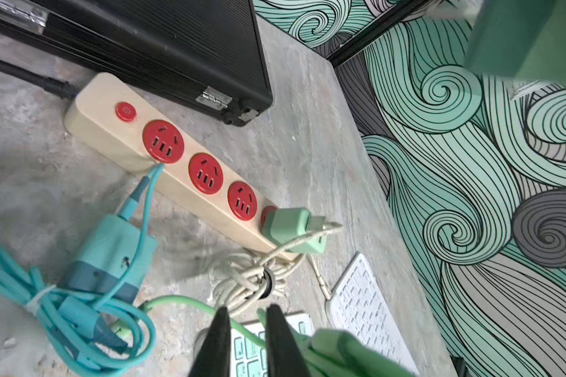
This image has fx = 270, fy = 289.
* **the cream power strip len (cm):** 18
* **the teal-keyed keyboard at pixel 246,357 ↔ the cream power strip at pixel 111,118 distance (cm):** 21
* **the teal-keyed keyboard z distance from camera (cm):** 23
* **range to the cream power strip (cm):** 20
